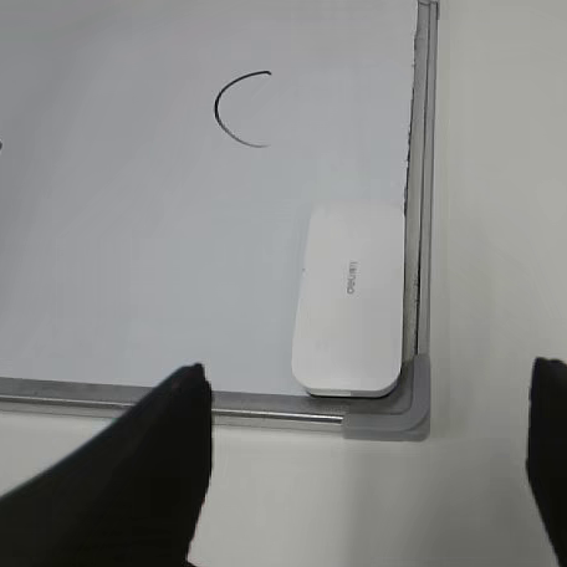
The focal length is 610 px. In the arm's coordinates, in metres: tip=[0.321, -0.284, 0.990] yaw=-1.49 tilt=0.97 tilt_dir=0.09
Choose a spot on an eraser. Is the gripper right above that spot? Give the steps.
Eraser: pixel (348, 300)
Spot straight below the gripper: (367, 551)
Error right in the picture: about -0.010 m
Error up in the picture: about 0.130 m
Picture right, in the arm's axes = (cos(yaw), sin(yaw)) = (cos(-1.49), sin(-1.49)) = (0.081, -0.997)
Picture up, in the arm's axes = (-sin(yaw), cos(yaw)) = (0.997, 0.081)
Move = error right * picture right + error up * picture up = -0.010 * (0.081, -0.997) + 0.130 * (0.997, 0.081) = (0.129, 0.021) m
Target = tip + move = (0.321, -0.284) + (0.129, 0.021) = (0.450, -0.263) m
Length of the move = sqrt(0.129^2 + 0.021^2) = 0.131 m
Lined up (within 0.02 m)? 0.131 >= 0.02, so no
